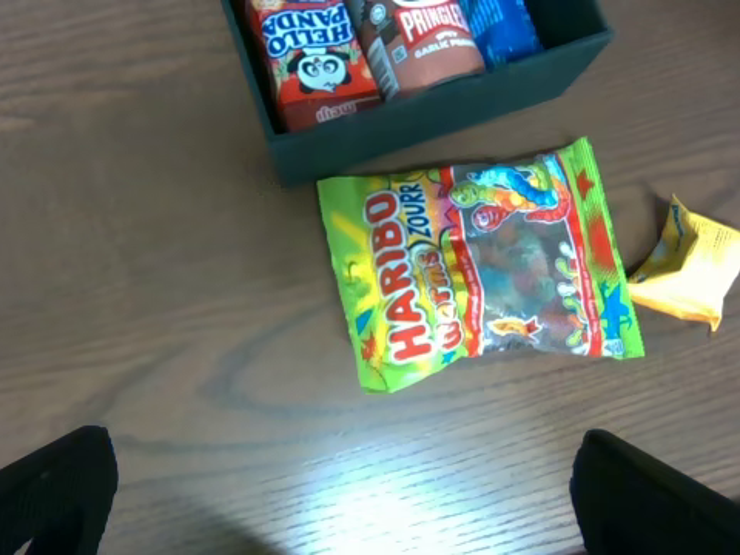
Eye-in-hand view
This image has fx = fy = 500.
[request] Along whichever side is longest, how long is the Haribo bag @ <483, 270>?
[reply] Around 0.18 meters long.
[request] Tell me how wide the Haribo bag @ <483, 270> is.
[reply] Just about 0.12 meters.
[request] In three-dimensional space, how far apart are the container @ <429, 127> and the Haribo bag @ <483, 270>?
[reply] ~0.10 meters
[request] What's the range from the camera to the Haribo bag @ <483, 270>?
[reply] Roughly 0.30 meters from the viewpoint.
[request] Looking at this photo, what's the depth of the container @ <429, 127>?
[reply] 0.32 meters.
